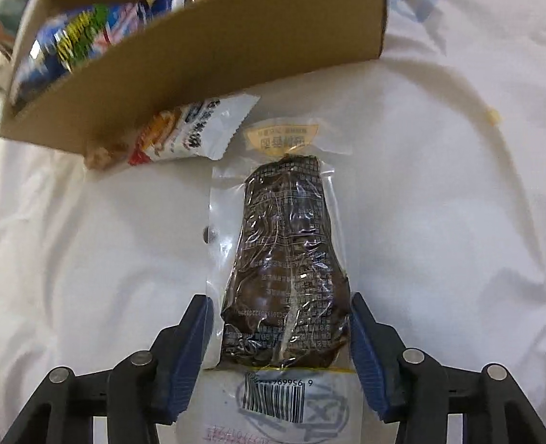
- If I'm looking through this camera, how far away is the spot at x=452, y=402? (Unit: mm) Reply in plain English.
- 58 mm or so.
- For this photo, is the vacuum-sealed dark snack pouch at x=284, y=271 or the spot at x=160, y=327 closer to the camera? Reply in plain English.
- The vacuum-sealed dark snack pouch at x=284, y=271 sits closer.
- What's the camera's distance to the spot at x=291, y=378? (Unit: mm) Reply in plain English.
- Around 93 mm.
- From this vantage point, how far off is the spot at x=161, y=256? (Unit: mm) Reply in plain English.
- Roughly 185 mm from the viewpoint.
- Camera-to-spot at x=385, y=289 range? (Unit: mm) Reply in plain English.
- The spot at x=385, y=289 sits about 129 mm away.
